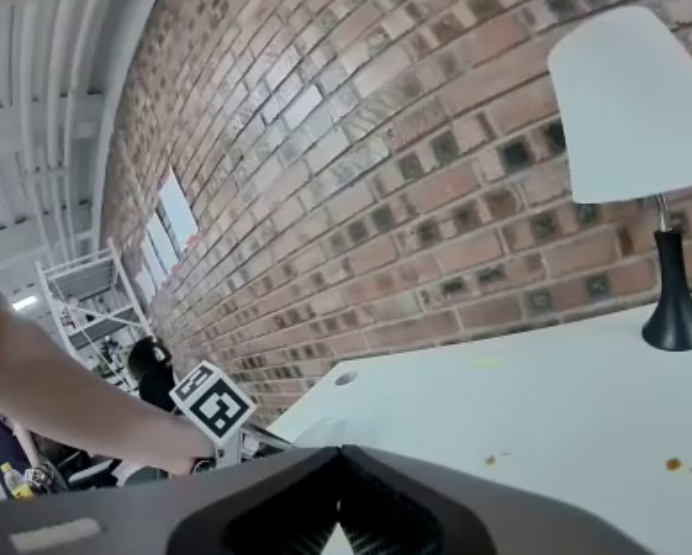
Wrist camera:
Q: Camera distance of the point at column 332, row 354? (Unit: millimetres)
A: About 743 mm.
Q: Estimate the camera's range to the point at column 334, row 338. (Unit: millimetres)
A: About 716 mm.
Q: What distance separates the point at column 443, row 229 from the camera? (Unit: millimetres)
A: About 478 mm.
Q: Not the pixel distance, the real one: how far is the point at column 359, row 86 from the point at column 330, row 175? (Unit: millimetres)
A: About 190 mm.
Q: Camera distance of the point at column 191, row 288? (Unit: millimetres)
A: About 1142 mm.
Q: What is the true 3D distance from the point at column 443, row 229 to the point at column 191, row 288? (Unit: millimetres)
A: About 1120 mm.
